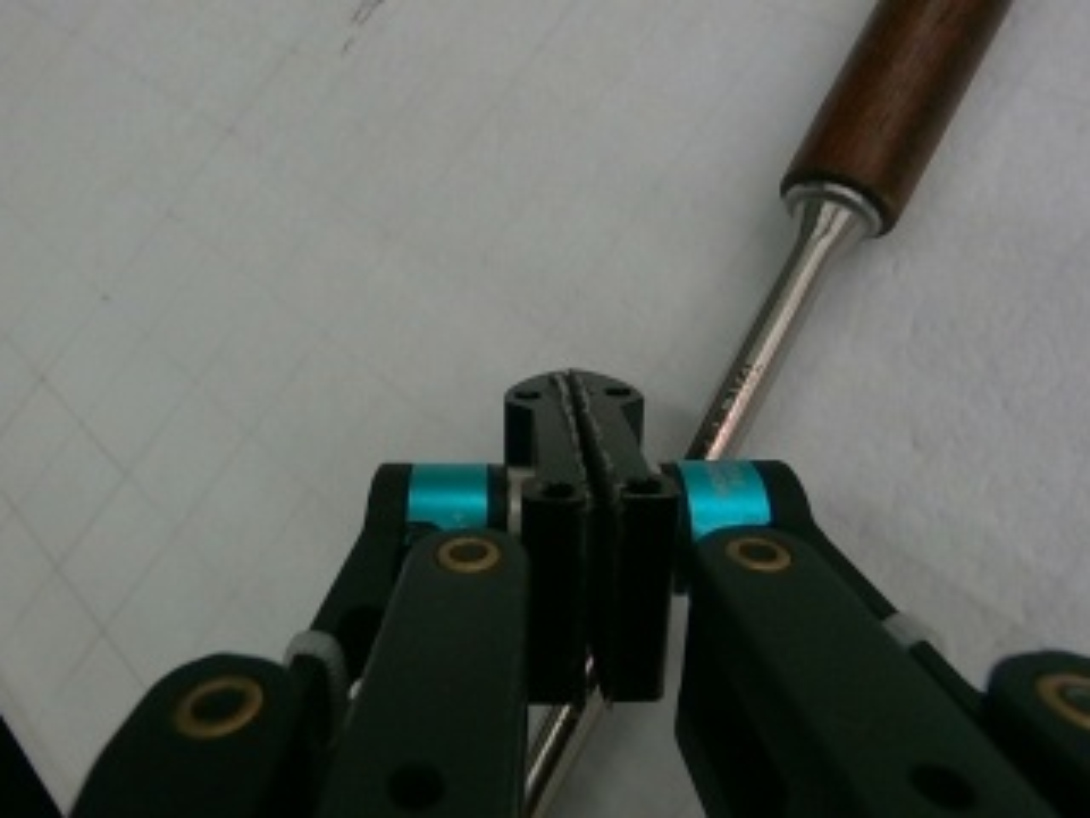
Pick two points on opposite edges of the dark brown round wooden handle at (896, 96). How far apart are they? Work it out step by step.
Actual span ≈ 1.6 cm
Endpoints: (845, 69), (944, 122)
Span in the image = √((944 - 845)² + (122 - 69)²) = 112 px
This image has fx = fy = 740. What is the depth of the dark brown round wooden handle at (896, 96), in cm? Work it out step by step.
Depth = focal length · actual span / span in the image = 740 · 1.6 / 112 = 10.6 cm
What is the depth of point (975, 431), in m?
0.101
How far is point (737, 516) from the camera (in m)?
0.078
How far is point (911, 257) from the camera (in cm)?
11.1
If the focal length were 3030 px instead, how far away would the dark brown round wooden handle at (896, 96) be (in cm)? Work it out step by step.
Depth = focal length · actual span / span in the image = 3030 · 1.6 / 112 = 43.3 cm
